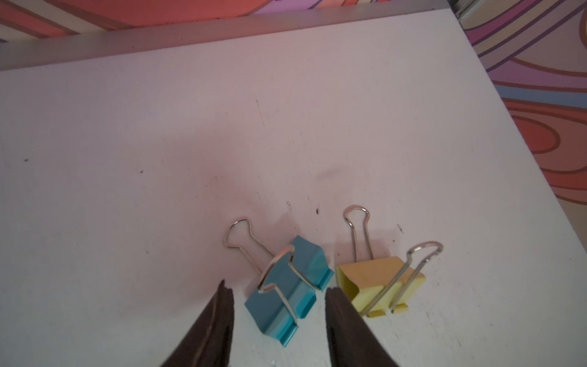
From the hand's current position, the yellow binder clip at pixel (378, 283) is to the right.
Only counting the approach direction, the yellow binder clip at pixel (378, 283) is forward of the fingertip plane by 2.2 centimetres.
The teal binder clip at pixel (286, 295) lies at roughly 11.2 centimetres from the camera.
